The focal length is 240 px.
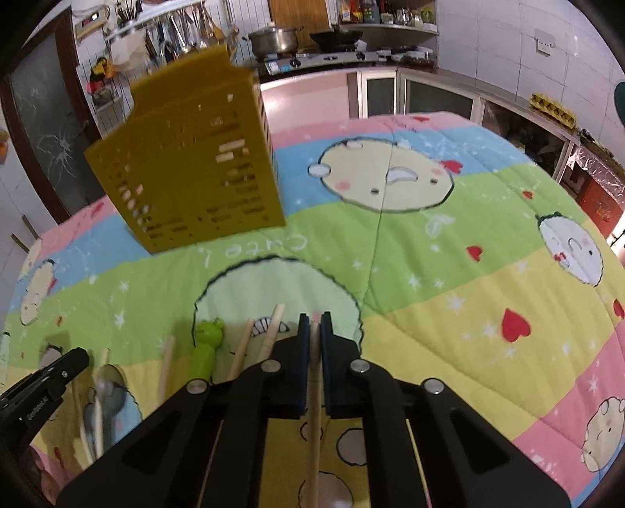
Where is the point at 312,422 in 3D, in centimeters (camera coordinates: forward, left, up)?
(9.9, 0.0, -8.2)

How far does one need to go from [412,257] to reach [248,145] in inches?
5.60

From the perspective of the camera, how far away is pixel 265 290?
16.5 centimetres

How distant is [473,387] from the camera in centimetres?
10.3

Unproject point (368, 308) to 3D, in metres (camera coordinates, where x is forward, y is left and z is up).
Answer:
(0.148, -0.035, -0.033)

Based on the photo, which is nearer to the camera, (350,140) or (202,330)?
(202,330)

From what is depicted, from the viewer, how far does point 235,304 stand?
160 mm

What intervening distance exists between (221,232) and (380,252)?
0.138 metres

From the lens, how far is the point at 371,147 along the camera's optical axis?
26.5 cm

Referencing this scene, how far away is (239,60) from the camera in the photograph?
1.044 m

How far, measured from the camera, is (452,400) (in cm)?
5.2

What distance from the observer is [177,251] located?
0.676 feet

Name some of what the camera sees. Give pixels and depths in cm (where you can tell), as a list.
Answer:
- green frog-handled utensil (206, 347): 13.3 cm
- metal spoon (107, 390)

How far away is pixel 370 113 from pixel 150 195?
1.399 metres

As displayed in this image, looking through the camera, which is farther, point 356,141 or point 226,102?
point 356,141

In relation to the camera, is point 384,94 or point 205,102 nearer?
point 205,102

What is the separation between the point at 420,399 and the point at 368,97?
4.783 ft

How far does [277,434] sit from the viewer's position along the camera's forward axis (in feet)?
0.344
